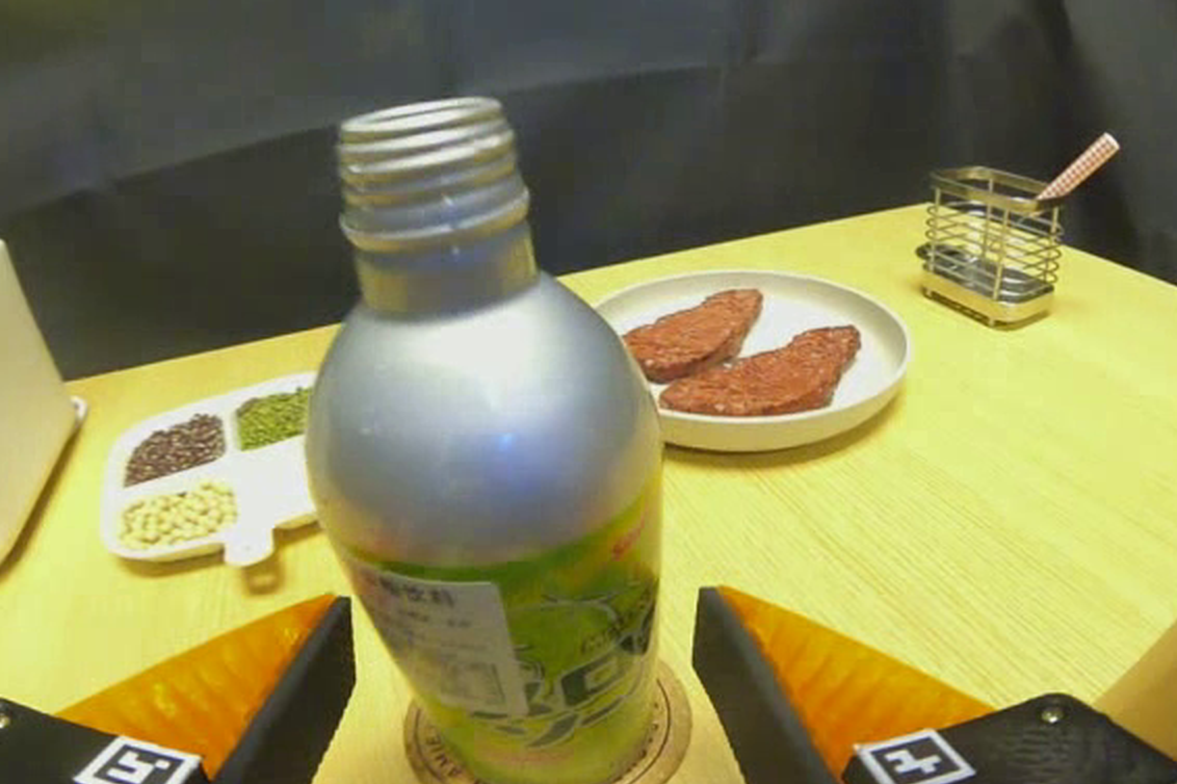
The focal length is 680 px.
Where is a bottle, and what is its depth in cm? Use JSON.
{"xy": [483, 443], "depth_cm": 9.3}
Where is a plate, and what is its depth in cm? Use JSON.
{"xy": [807, 304], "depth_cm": 43.0}
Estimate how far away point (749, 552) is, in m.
0.252
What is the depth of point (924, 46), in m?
0.684
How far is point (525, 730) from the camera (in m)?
0.123
